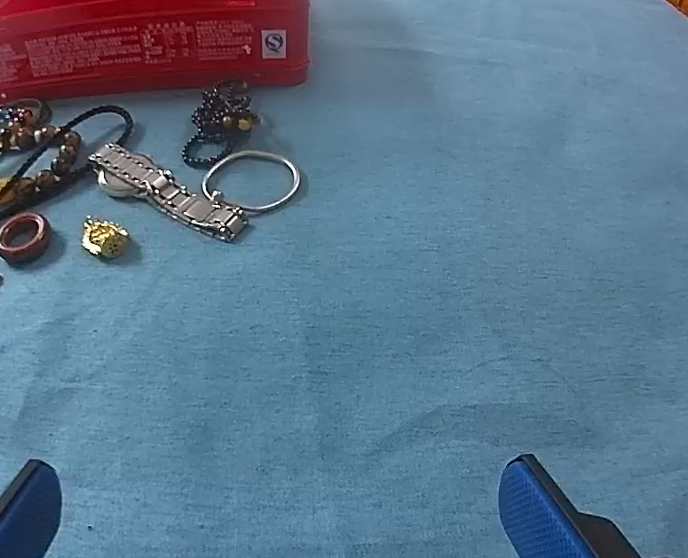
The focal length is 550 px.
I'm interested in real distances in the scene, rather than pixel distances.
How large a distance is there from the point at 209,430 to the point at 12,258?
0.430 ft

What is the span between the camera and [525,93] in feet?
1.200

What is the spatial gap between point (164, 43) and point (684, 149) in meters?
0.376

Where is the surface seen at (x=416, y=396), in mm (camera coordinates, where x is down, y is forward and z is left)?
(42, 196, -27)

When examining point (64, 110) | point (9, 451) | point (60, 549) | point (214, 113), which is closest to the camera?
point (60, 549)

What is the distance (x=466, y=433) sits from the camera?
0.612ft

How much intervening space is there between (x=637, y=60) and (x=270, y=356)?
0.484 metres

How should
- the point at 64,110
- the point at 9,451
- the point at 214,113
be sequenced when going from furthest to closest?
the point at 64,110, the point at 214,113, the point at 9,451

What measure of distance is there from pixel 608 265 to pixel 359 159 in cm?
14.2

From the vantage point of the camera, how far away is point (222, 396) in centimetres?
18.8

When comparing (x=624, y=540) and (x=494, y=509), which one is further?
(x=494, y=509)

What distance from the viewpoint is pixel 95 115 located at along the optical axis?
0.307 meters

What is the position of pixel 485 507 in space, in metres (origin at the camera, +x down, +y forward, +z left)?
(0.076, 0.168, -0.049)

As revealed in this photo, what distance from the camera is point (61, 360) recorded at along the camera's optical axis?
0.190 meters

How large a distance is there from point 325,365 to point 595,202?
0.620ft

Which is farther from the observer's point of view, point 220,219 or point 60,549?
point 220,219

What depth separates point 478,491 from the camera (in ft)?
0.565

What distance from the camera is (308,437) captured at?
18.1 centimetres

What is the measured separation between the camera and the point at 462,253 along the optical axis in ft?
0.812

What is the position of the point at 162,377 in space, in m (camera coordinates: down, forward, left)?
(0.036, 0.191, 0.067)

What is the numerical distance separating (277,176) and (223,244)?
0.054 m

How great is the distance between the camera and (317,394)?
19.3 centimetres
